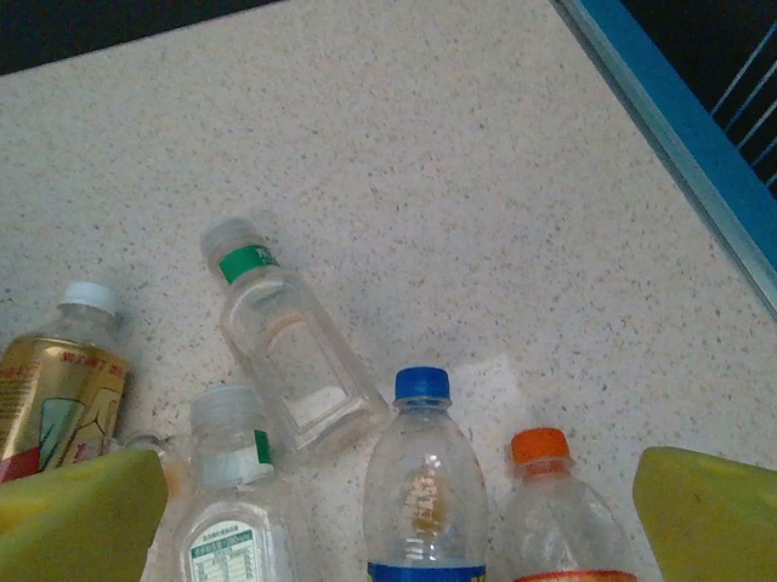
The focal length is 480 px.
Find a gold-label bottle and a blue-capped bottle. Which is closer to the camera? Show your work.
Gold-label bottle: pixel (55, 388), depth ≈ 25.4 cm
Blue-capped bottle: pixel (425, 479), depth ≈ 22.4 cm
Compare the depths: 22.4 < 25.4
Answer: blue-capped bottle
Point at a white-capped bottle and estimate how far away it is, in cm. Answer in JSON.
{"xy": [231, 515], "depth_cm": 22.3}
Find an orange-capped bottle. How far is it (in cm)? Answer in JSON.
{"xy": [543, 485], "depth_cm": 23.7}
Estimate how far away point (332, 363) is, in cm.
25.2
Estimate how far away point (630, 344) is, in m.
0.296
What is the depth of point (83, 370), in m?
0.266
